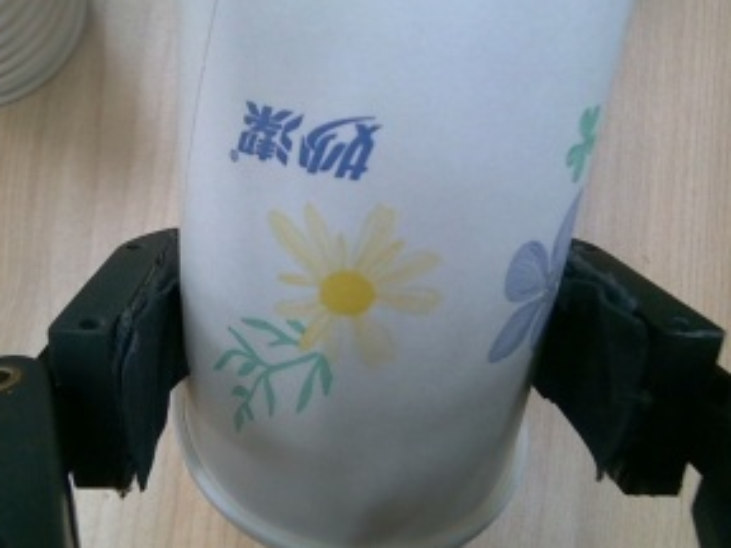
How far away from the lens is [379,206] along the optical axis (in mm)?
66

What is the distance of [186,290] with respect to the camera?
8.2 centimetres

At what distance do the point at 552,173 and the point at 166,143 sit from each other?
0.136 metres

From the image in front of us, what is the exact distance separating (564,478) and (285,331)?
0.144 m

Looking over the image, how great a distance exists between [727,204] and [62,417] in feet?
0.702

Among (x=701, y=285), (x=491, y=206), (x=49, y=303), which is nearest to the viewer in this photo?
(x=491, y=206)

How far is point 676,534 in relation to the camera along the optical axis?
18.8 centimetres

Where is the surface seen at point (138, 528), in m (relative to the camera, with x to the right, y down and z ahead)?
(-0.068, 0.077, 0.160)

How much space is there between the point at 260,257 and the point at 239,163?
1.2cm

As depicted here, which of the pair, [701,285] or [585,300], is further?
[701,285]

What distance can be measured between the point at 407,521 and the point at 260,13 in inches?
2.96

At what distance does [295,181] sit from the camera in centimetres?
6.5

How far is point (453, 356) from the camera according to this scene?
0.076 m

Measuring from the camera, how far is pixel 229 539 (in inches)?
6.48

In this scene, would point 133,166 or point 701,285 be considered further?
point 701,285

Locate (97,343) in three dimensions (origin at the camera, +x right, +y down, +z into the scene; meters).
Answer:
(-0.034, 0.009, 0.066)

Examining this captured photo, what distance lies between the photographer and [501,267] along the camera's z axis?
7.3cm

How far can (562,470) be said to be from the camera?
184mm

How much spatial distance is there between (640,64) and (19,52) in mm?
203

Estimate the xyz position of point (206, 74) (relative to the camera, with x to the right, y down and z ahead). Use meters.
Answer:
(-0.019, -0.024, 0.065)

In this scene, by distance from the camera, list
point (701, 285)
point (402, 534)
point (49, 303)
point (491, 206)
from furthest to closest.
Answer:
point (701, 285) → point (49, 303) → point (402, 534) → point (491, 206)

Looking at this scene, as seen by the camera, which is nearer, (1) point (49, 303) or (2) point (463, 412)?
(2) point (463, 412)

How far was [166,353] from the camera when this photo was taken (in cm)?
8.4
